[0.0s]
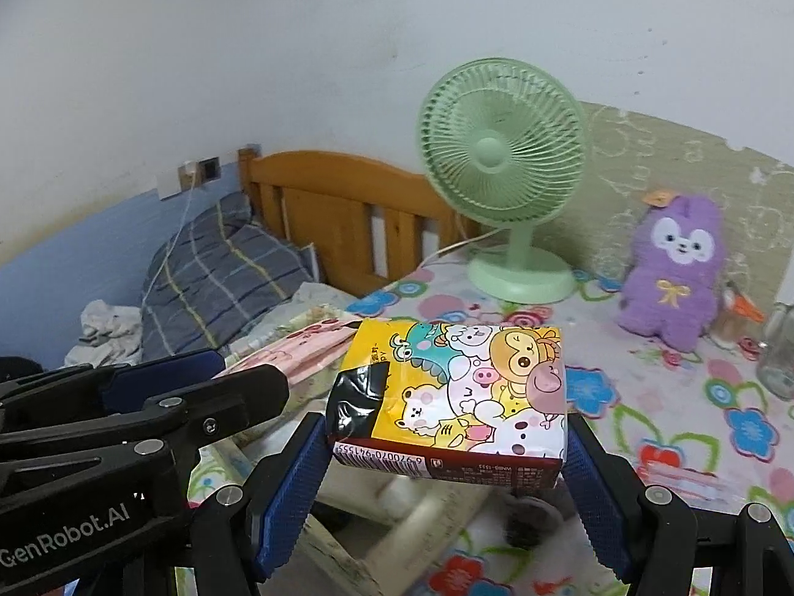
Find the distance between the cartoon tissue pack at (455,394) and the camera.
11.1cm
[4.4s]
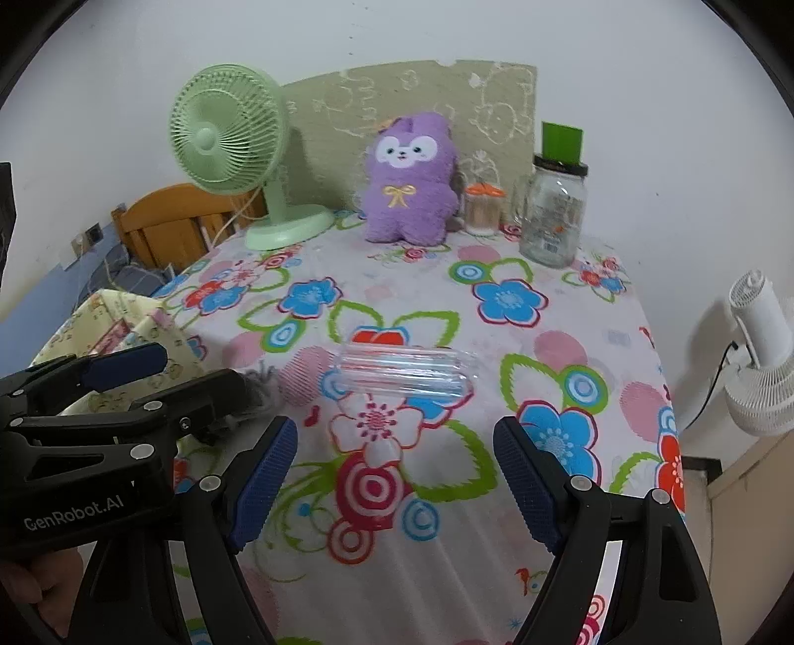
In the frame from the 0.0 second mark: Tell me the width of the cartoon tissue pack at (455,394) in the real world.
5.1cm
